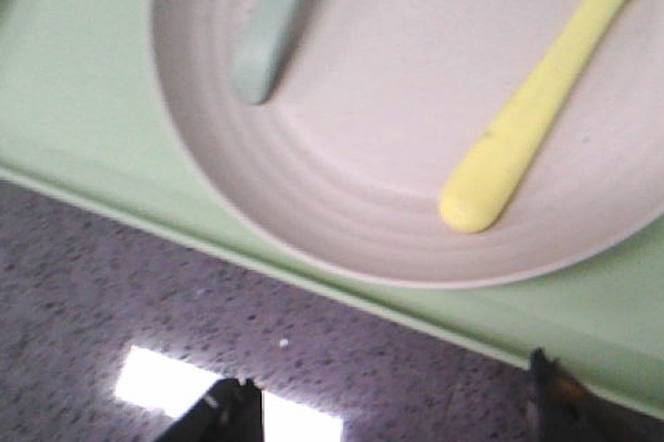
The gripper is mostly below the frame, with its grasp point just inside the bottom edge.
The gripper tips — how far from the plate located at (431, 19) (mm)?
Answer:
194 mm
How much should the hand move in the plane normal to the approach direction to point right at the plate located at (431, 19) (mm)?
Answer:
right: 17 mm, up: 57 mm
